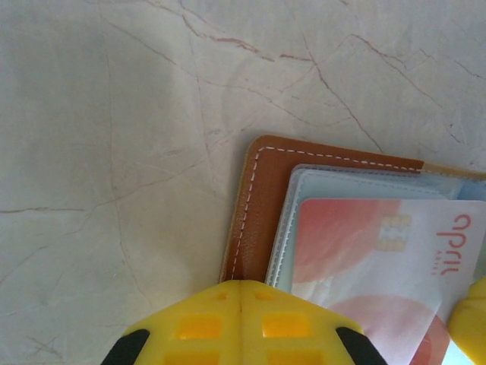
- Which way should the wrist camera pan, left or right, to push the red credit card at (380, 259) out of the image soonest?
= left
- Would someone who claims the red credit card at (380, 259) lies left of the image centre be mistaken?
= yes
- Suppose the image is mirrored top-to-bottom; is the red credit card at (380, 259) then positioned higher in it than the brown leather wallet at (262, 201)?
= yes
